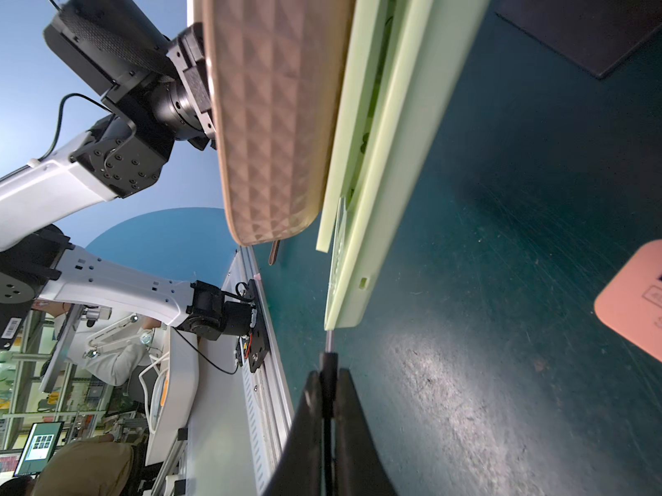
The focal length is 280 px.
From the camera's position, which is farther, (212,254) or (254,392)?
(212,254)

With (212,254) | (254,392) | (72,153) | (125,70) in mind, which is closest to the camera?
(125,70)

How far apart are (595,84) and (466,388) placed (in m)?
0.233

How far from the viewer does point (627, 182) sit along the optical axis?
17.8 centimetres

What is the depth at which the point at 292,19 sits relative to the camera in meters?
0.071

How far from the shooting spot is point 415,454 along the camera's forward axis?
0.254 m

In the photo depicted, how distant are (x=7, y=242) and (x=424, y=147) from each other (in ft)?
1.557

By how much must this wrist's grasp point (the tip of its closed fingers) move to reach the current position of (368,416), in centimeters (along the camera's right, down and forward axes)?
(4.1, 12.1, 20.9)

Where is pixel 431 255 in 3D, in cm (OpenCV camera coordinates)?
(10.1, 0.6, 28.4)

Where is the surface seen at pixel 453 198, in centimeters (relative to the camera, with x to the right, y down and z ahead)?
(12.2, -4.7, 27.8)

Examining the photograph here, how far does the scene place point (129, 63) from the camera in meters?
0.217

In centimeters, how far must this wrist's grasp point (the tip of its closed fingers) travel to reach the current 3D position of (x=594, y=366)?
17.8

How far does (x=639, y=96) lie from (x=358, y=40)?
0.225 metres

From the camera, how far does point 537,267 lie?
0.209 meters

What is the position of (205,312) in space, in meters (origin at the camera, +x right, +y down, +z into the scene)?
(-0.233, 0.109, 0.514)

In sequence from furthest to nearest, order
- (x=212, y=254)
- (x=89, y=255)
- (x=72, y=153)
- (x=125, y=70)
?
(x=212, y=254), (x=89, y=255), (x=72, y=153), (x=125, y=70)

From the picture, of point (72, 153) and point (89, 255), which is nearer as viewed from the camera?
point (72, 153)

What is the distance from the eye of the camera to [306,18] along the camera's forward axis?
7.2cm

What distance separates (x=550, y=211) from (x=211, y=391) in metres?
0.832

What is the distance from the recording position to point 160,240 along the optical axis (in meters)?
0.782

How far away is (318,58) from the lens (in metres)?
0.078

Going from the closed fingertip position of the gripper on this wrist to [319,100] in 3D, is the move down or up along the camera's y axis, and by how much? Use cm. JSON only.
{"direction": "up", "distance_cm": 8.9}

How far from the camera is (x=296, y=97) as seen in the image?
3.26 inches

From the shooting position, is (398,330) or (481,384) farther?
(398,330)

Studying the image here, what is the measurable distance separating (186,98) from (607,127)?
1.059 ft

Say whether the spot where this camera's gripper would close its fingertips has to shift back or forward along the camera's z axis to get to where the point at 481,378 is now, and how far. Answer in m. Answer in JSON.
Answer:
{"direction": "forward", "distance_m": 0.126}
